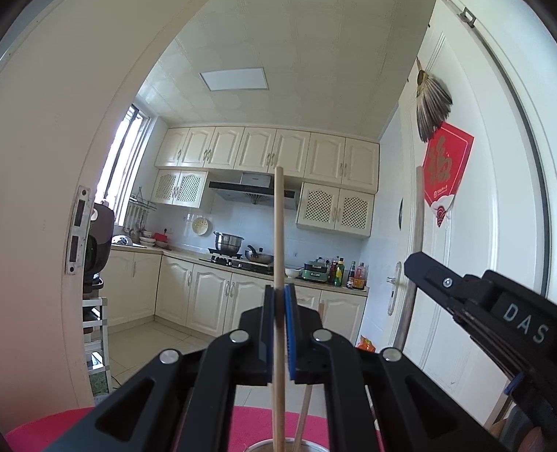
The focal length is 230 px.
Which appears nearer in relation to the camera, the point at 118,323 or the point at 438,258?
the point at 438,258

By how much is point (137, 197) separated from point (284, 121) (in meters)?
1.921

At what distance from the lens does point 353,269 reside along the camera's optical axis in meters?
2.030

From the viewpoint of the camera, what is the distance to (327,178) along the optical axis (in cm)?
219.7

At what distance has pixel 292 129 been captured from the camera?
232.0 cm

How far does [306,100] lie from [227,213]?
5.099ft

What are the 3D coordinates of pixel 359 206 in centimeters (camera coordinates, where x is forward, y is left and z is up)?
(220.0, -82.3, 20.6)

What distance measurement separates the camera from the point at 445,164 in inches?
23.26

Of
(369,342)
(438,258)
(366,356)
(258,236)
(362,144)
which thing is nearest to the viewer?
(366,356)

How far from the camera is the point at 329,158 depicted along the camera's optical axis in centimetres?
222.0

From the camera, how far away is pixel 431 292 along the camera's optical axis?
0.327ft

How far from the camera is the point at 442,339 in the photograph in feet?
1.465

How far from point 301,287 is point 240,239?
83.8 centimetres

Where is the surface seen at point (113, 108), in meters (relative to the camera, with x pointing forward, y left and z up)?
(0.272, 0.284, 0.208)

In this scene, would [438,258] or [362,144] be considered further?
[362,144]

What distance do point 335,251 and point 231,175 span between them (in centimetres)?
141.9

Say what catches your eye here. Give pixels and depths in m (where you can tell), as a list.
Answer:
- stove [235, 260]: 2.171 m
- pale wooden chopstick [277, 224]
- red paper sign [445, 170]: 0.592 m
- white door [476, 246]
- pink table [55, 429]

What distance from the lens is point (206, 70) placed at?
5.072 ft
